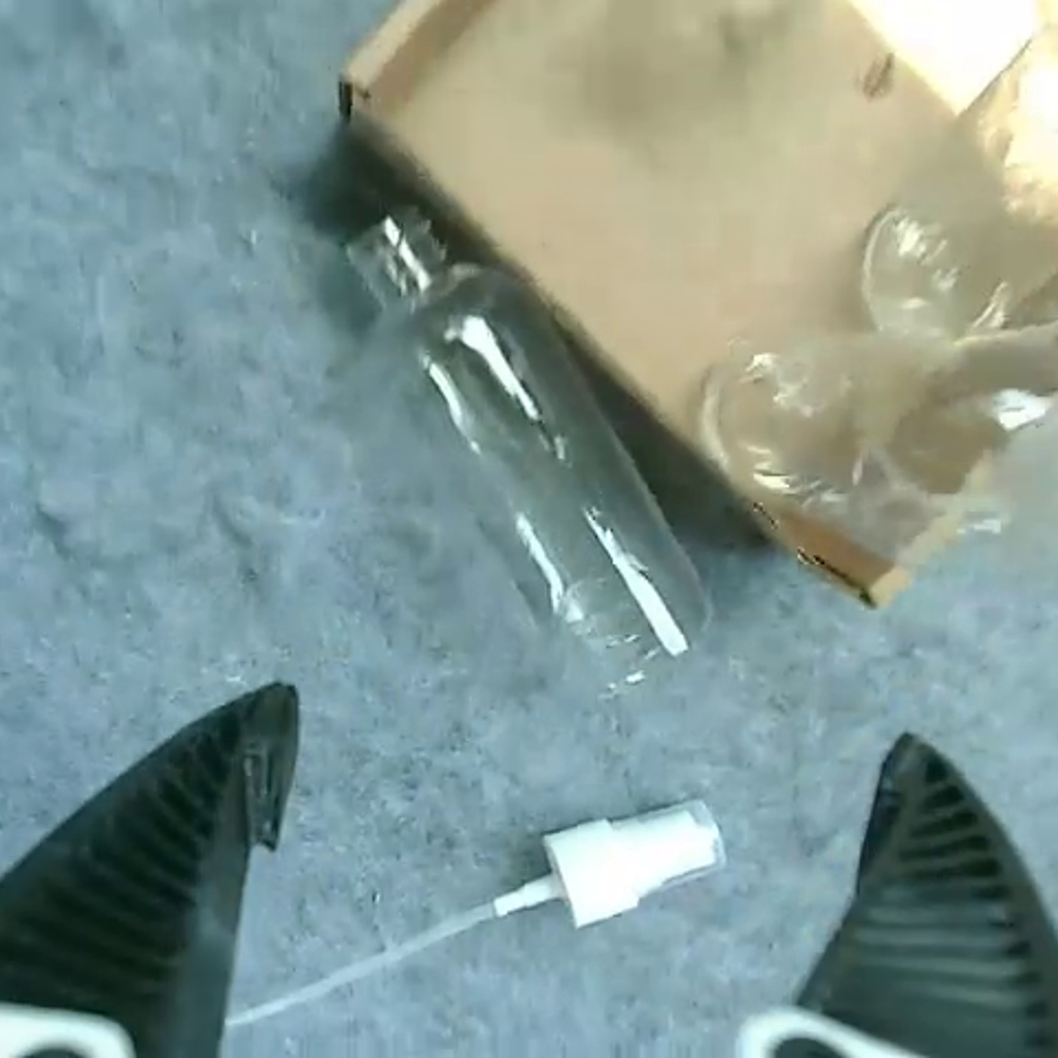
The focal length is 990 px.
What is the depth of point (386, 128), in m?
0.205
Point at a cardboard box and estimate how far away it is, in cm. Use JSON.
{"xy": [682, 166], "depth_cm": 22.4}
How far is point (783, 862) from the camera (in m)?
0.257
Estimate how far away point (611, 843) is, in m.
0.241
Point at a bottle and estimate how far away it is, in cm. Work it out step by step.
Pixel: (598, 563)
Opposite edges: (387, 218), (661, 655)
Size in pixels = √((661 − 387)² + (655 − 218)²) = 516 px
Real size ≈ 12.4 cm
Depth = focal length × real size ÷ size in pixels = 990 × 12.4 ÷ 516 = 23.8 cm
